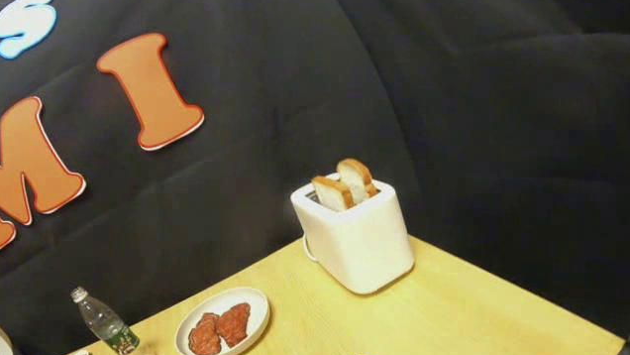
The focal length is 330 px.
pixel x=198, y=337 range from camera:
48 cm
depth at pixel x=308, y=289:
54 cm
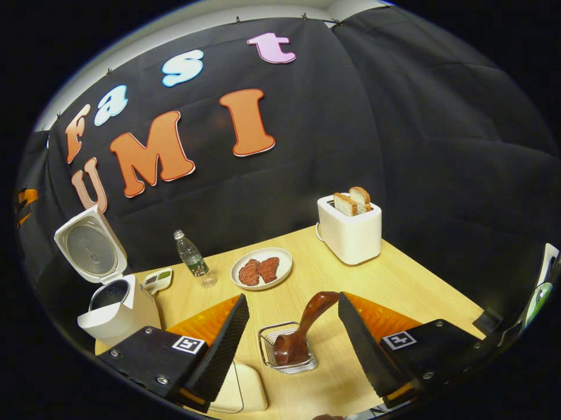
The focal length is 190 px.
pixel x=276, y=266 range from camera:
54 cm
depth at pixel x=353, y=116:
66 cm
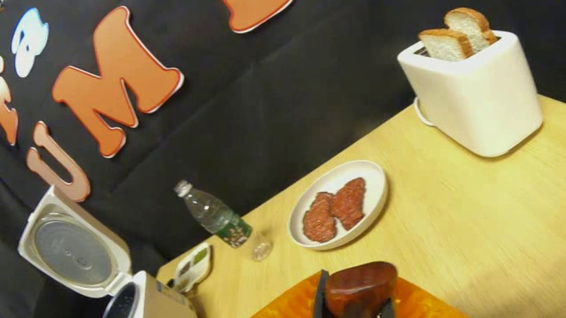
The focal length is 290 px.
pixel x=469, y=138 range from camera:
31 cm
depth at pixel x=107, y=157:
72 cm
